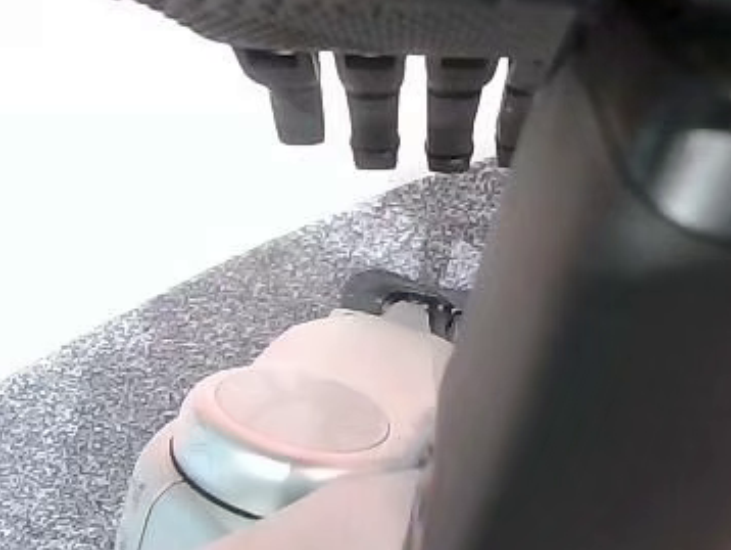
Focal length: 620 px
1. Which sits in front relative to the camera, point (597, 277) or point (301, 168)?
Point (597, 277)
2. Depth estimate for point (693, 542), please.
7.3 cm
3. So how far away from us is point (41, 170) in this picture?
54.5 cm
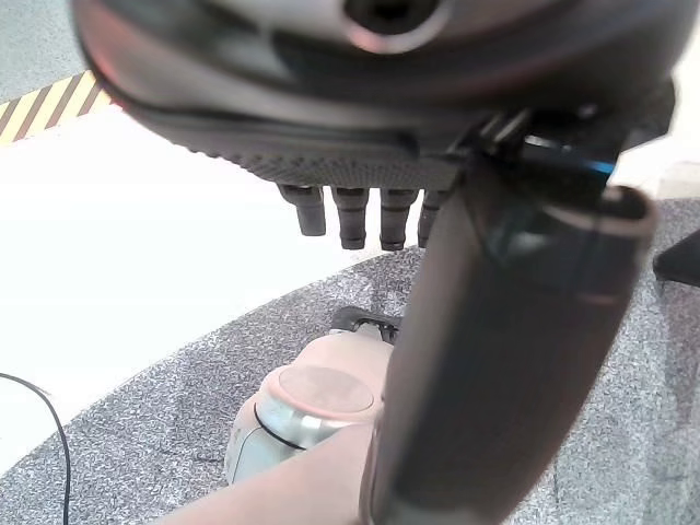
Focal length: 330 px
4. Which sits in front relative to the camera, point (461, 406) or point (328, 447)?
Point (461, 406)
5. Depth estimate for point (203, 467), please.
50.5 cm
6. So how far away from us is point (142, 421) in this picture?
50.8 cm
